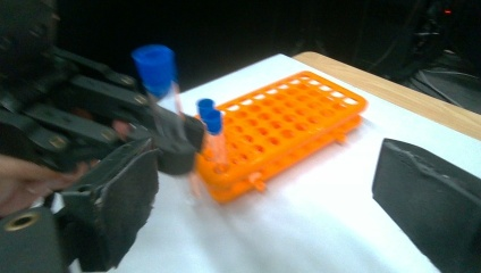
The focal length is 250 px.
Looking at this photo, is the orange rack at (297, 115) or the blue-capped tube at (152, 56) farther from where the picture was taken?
My answer is the orange rack.
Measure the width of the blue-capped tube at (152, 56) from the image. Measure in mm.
Something like 16 mm.
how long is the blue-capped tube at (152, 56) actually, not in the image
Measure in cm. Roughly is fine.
Estimated 5 cm.
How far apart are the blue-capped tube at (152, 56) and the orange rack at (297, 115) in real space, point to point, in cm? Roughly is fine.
I get 24 cm.
